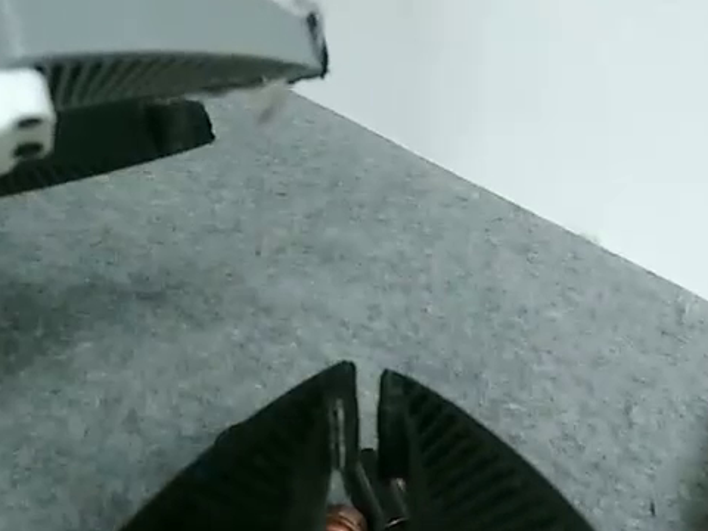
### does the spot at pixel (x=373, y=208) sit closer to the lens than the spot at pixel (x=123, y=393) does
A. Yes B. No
B. No

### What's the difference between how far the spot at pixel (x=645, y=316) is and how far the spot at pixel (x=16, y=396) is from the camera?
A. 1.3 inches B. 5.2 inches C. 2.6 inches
B. 5.2 inches

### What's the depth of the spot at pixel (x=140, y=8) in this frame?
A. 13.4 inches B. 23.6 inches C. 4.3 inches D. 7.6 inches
C. 4.3 inches

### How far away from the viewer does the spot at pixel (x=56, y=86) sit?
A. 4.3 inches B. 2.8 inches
A. 4.3 inches

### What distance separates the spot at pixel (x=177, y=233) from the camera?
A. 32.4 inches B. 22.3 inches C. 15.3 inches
C. 15.3 inches

